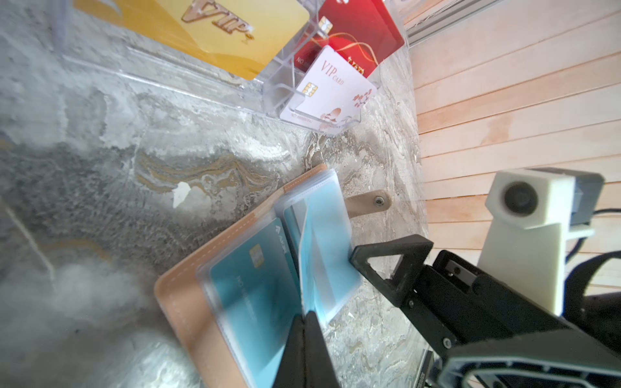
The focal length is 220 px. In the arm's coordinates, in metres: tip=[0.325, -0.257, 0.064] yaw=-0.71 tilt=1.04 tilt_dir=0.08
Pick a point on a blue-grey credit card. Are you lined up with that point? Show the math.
Blue-grey credit card: at (255, 282)
Where the gripper would land if lowered straight down: (250, 311)
Error right in the image ~ 0.002 m
Error up in the image ~ 0.014 m
Image right, in the arm's axes = (cos(yaw), sin(yaw)) = (cos(-0.71), sin(-0.71)) = (0.758, -0.652)
Image up, in the arm's axes = (-sin(yaw), cos(yaw)) = (0.652, 0.758)
Move = error right * image right + error up * image up = 0.002 * (0.758, -0.652) + 0.014 * (0.652, 0.758) = (0.011, 0.009) m
New position = tip + move = (0.325, -0.257) + (0.011, 0.009) = (0.336, -0.248) m
Distance to move = sqrt(0.011**2 + 0.009**2) = 0.014 m
Lined up (within 0.02 m)? 0.014 < 0.02, so yes
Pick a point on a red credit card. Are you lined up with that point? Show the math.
Red credit card: at (361, 30)
Where the gripper would land if lowered straight down: (250, 311)
Error right in the image ~ 0.046 m
Error up in the image ~ 0.170 m
Image right, in the arm's axes = (cos(yaw), sin(yaw)) = (cos(-0.71), sin(-0.71)) = (0.758, -0.652)
Image up, in the arm's axes = (-sin(yaw), cos(yaw)) = (0.652, 0.758)
Move = error right * image right + error up * image up = 0.046 * (0.758, -0.652) + 0.170 * (0.652, 0.758) = (0.146, 0.099) m
New position = tip + move = (0.325, -0.257) + (0.146, 0.099) = (0.471, -0.158) m
Distance to move = sqrt(0.146**2 + 0.099**2) = 0.176 m
Lined up (within 0.02 m)? 0.176 >= 0.02, so no
